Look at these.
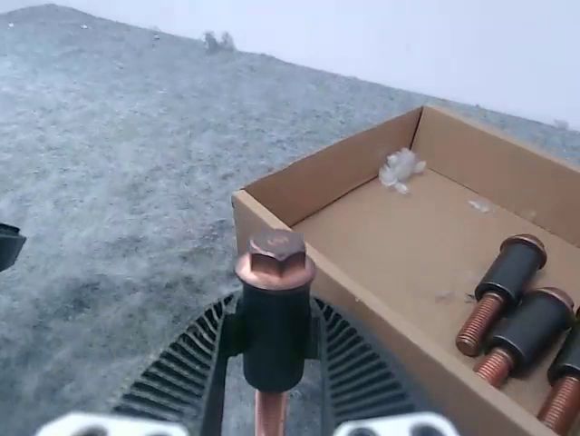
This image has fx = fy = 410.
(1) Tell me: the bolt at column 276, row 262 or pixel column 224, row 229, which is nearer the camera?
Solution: The bolt at column 276, row 262.
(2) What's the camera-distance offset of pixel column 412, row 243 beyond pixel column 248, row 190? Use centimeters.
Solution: Roughly 3.1 centimetres.
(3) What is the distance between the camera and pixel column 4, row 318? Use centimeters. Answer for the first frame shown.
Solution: Roughly 16.5 centimetres.
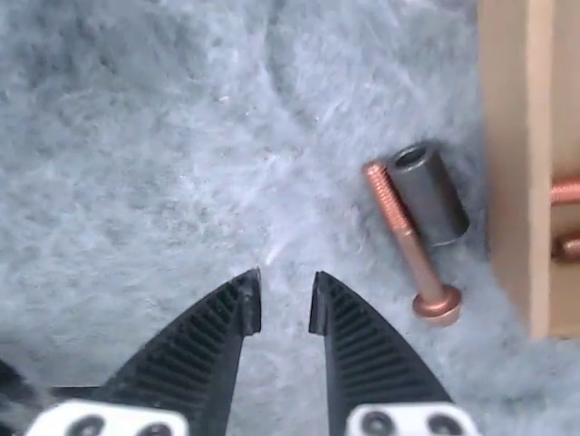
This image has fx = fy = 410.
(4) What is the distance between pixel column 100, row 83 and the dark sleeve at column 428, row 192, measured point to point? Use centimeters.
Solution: Roughly 11.9 centimetres.
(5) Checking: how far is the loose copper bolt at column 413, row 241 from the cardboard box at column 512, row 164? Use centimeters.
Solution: Roughly 4.4 centimetres.
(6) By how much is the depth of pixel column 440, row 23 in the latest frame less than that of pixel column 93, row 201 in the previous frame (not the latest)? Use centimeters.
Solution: 9.8 centimetres.
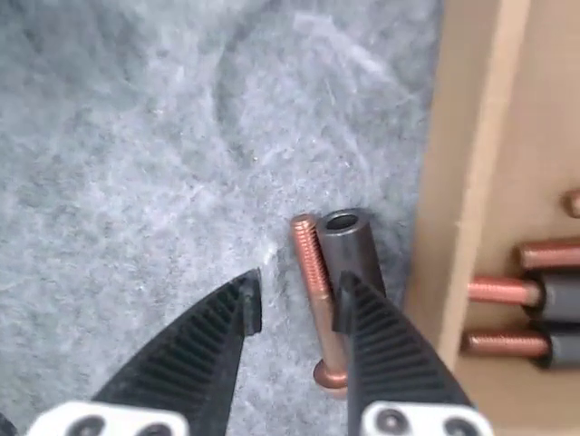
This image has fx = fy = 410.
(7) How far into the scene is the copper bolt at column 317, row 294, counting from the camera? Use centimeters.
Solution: Roughly 14.1 centimetres.
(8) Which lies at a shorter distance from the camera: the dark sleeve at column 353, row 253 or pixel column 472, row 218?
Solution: Pixel column 472, row 218.
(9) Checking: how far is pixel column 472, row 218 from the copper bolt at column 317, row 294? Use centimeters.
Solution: Roughly 6.1 centimetres.
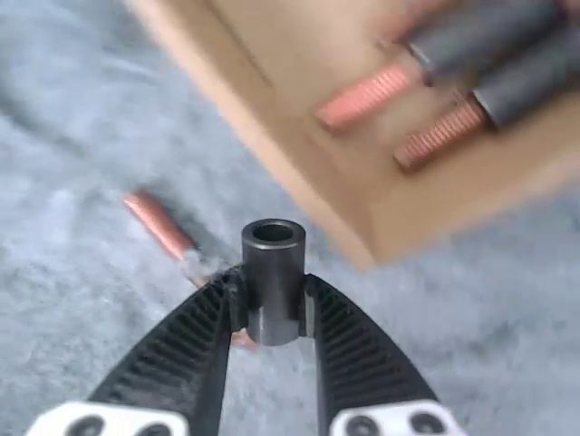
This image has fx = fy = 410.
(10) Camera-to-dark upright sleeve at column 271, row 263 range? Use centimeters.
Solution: Roughly 11.3 centimetres.
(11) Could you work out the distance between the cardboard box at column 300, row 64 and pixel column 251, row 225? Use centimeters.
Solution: Roughly 5.2 centimetres.
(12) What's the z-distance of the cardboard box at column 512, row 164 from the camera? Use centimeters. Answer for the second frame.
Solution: Roughly 11.9 centimetres.
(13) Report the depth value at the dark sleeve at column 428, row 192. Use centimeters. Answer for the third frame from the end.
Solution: Roughly 13.9 centimetres.
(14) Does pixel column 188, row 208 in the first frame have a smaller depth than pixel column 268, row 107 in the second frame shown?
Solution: No.
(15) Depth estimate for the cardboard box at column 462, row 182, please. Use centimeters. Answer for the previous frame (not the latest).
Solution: Roughly 10.0 centimetres.
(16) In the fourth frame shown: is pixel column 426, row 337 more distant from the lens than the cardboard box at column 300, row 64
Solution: Yes.
